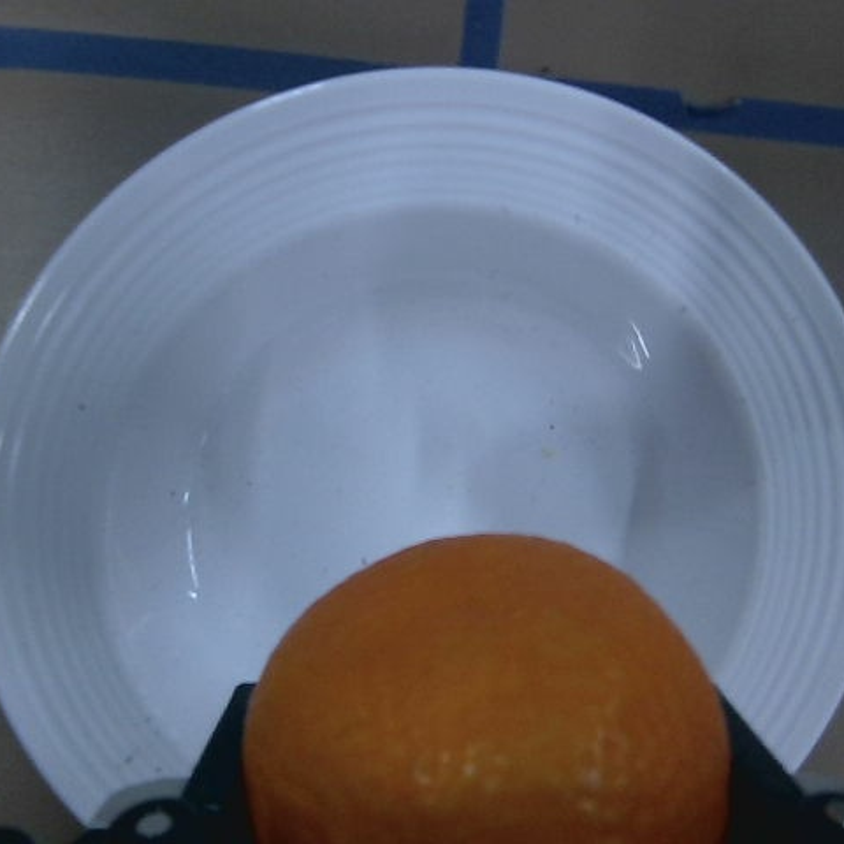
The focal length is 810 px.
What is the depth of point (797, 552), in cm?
19.0
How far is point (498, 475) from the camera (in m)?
0.203
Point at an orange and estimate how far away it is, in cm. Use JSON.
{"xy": [489, 690], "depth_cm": 11.3}
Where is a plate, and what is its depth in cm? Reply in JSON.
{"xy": [398, 308], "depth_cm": 19.0}
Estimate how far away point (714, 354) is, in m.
0.186
